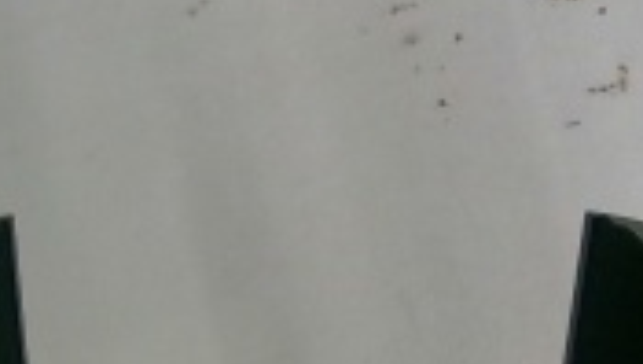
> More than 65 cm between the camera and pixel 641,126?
no
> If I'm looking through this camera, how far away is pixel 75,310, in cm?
Seen from the camera, pixel 75,310 lies at a depth of 23.5 cm.
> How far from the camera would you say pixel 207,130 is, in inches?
The depth of pixel 207,130 is 9.7 in.
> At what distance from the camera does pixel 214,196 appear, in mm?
Measured from the camera, pixel 214,196 is 245 mm away.
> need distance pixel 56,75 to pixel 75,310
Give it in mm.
From pixel 56,75 to pixel 75,310 it is 74 mm.
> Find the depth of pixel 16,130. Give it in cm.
In camera coordinates, pixel 16,130 has a depth of 24.0 cm.
